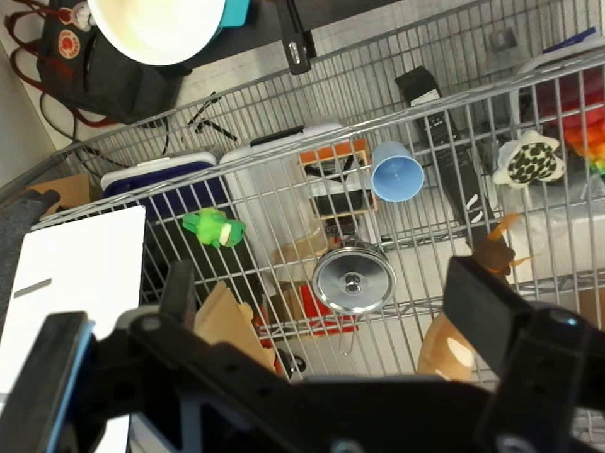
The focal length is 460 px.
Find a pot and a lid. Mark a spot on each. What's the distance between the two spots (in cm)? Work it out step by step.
Pot: pixel (358, 243), depth ≈ 56.7 cm
Lid: pixel (336, 284), depth ≈ 58.5 cm
Gap in the image plane ≈ 5.6 cm
Depth gap = 58.5 - 56.7 = 1.8 cm
Distance = √(gap in the image plane² + depth gap²) = √(5.6² + 1.8²) = 5.9 cm
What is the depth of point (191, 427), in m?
0.10
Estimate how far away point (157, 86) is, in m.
1.16
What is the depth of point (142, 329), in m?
0.11
